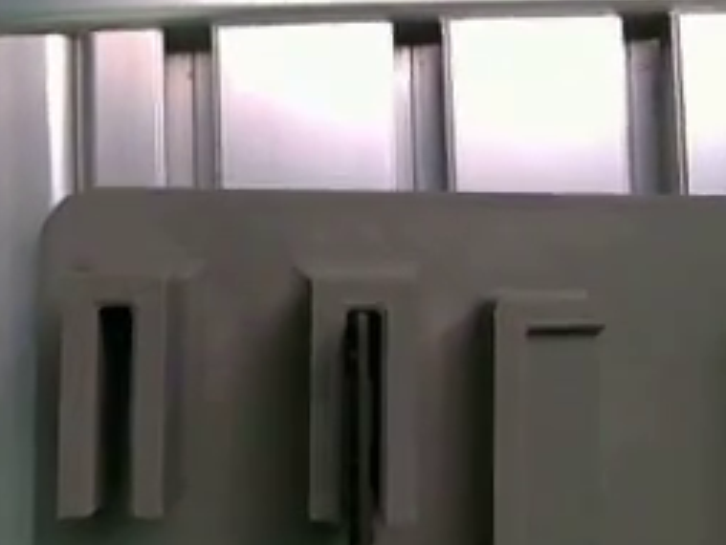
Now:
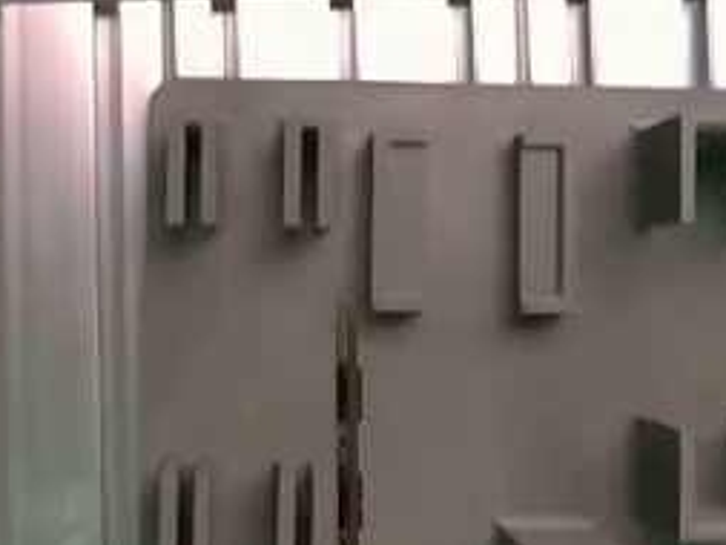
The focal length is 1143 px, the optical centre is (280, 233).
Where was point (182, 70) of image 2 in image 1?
[105, 170]
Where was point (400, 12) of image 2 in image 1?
[534, 51]
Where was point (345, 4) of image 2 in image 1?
[426, 38]
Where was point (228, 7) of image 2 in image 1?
[198, 45]
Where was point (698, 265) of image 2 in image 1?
out of view
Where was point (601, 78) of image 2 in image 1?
out of view
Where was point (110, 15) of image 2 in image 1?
out of view
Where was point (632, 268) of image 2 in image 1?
out of view
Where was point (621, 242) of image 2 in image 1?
out of view
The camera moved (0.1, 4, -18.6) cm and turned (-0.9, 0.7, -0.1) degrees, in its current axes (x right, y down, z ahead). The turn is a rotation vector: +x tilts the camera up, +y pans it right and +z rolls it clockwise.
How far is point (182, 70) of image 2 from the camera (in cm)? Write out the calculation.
Same point in image 1: (105, 170)
Lens distortion: small
Corrected for the turn = (105, 170) rotated by (0.9, -0.7, 0.1) degrees = (91, 152)
Disparity in x = 91 - 182 = -91 px
Pixels from centre = 91 - 280 = -189 px
Depth = (focal length * move right - pixels from centre * move ahead) / disparity = (1143 * 0.1 - (-189) * (-18.6)) / (-91) = (114.3 - 3515.4) / (-91) = -3401.1 / (-91) = 37.4 cm
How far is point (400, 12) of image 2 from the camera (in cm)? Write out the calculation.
Same point in image 1: (534, 51)
Lens distortion: small
Corrected for the turn = (534, 51) rotated by (0.9, -0.7, 0.1) degrees = (520, 33)
Disparity in x = 520 - 400 = 120 px
Pixels from centre = 520 - 280 = 240 px
Depth = (focal length * move right - pixels from centre * move ahead) / disparity = (1143 * 0.1 - 240 * (-18.6)) / 120 = (114.3 - (-4464)) / 120 = 4578.3 / 120 = 38.2 cm
